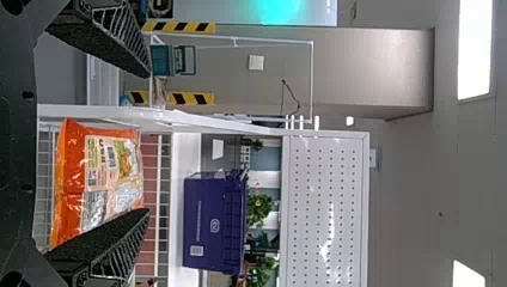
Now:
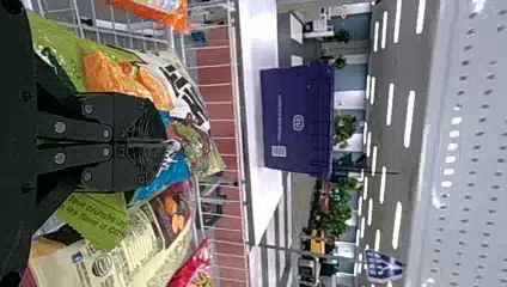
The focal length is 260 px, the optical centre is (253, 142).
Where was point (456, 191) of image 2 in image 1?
out of view
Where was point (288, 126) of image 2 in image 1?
[206, 228]
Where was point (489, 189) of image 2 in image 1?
out of view
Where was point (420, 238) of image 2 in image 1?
out of view
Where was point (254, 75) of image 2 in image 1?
[178, 185]
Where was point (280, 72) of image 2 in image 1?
[200, 181]
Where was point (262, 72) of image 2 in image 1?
[186, 180]
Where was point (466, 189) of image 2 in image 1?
out of view
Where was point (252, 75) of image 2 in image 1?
[177, 185]
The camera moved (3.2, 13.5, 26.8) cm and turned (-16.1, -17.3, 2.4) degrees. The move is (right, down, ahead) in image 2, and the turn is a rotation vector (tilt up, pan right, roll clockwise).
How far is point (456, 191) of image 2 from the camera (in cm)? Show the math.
In image 1: out of view, so can't triangulate
Depth by eye ≈ 32.2 cm
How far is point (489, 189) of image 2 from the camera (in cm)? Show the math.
In image 1: out of view, so can't triangulate
Depth by eye ≈ 31.3 cm
